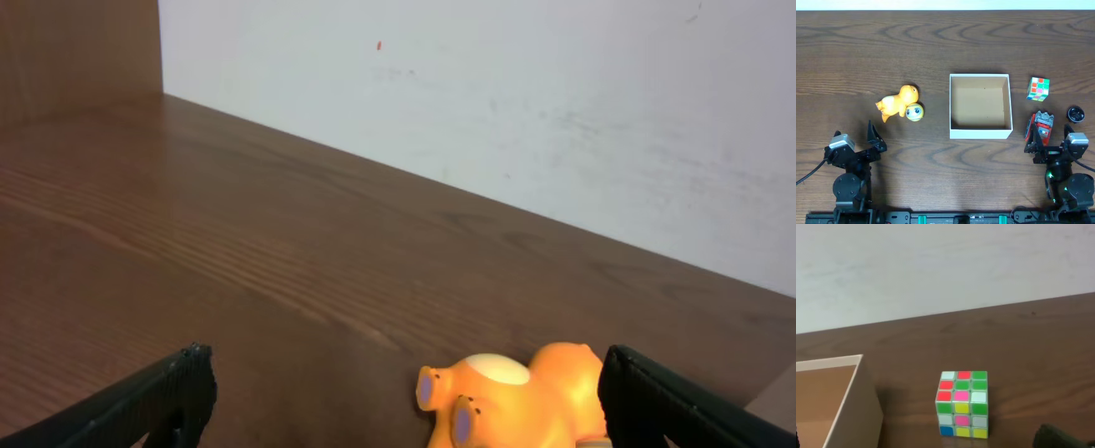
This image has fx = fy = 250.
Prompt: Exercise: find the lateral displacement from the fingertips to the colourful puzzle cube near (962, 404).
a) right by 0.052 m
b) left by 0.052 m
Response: a

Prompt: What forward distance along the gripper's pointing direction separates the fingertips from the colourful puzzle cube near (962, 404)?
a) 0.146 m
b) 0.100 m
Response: a

